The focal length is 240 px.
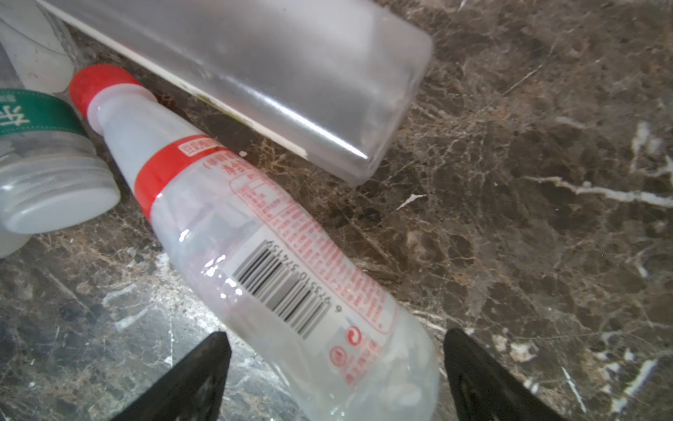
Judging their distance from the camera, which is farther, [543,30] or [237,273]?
[543,30]

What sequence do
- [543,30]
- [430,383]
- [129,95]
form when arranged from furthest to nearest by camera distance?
[543,30] → [129,95] → [430,383]

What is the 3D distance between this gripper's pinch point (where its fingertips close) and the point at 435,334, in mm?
80

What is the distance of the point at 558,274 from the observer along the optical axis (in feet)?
0.460

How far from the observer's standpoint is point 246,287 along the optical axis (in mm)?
86

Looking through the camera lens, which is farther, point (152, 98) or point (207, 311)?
point (207, 311)

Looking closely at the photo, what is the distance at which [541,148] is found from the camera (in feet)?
0.448

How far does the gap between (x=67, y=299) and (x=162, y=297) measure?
0.059 meters

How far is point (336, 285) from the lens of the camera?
8.8 centimetres

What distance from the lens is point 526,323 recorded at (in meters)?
0.142

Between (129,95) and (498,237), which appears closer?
(129,95)

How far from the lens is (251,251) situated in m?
0.087

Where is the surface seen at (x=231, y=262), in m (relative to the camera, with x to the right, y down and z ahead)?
(-0.039, 0.019, 0.088)

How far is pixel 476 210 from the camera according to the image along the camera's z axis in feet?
0.455

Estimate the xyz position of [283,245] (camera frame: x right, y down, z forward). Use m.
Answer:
(-0.020, 0.013, 0.089)

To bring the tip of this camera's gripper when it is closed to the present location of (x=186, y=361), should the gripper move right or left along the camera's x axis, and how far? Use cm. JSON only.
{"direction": "left", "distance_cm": 4.7}

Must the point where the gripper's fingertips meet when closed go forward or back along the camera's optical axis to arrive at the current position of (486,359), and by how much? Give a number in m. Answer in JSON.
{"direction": "back", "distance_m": 0.018}

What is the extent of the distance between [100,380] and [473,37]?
0.296 meters

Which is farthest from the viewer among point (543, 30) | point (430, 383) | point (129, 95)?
point (543, 30)

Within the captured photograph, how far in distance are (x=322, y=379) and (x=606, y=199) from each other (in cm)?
18.3

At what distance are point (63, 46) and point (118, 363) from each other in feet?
0.582

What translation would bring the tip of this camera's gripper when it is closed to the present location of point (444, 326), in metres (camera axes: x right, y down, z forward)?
(0.066, 0.017, 0.048)

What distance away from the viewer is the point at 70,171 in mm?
103

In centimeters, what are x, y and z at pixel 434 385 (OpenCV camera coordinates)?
(3.5, 5.9, 8.5)

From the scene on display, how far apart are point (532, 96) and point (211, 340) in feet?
0.647

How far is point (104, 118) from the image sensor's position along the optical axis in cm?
10.6

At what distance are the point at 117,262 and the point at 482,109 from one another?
233 mm
